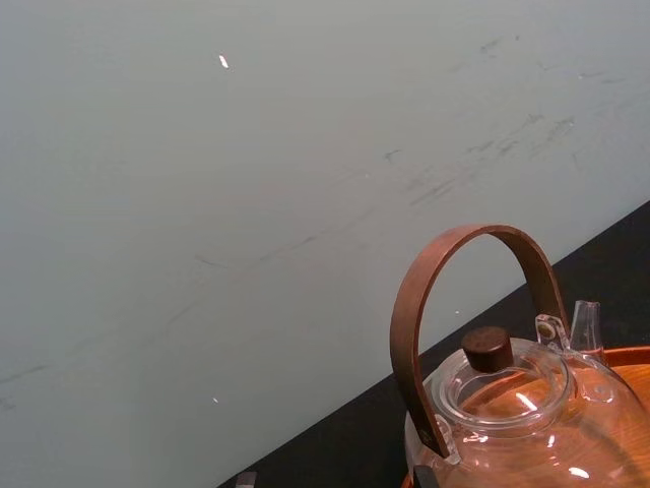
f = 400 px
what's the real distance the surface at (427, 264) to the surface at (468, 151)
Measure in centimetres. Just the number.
28.8
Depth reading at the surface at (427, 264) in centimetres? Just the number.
20.0
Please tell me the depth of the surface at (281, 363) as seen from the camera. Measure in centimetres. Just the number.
41.4
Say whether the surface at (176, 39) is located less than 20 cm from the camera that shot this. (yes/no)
no
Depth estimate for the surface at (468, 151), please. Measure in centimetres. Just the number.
44.3
